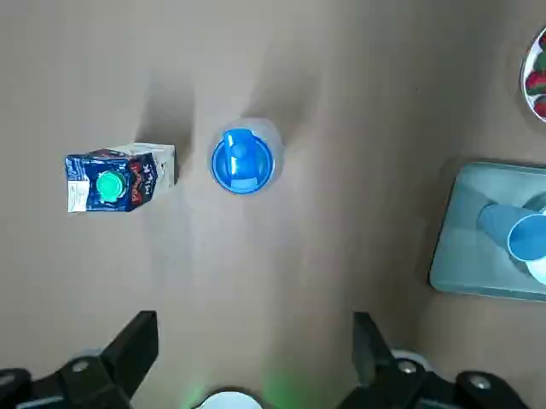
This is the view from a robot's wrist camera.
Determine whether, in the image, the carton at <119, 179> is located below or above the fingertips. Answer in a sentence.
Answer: The carton at <119, 179> appears above the fingertips in the image.
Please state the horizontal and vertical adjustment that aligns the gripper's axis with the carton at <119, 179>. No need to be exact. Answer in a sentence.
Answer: The gripper should go 0.19 meters left and 0.05 meters up.
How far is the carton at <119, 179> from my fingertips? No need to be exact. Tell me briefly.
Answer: About 0.34 meters.
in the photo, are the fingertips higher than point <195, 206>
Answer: No.
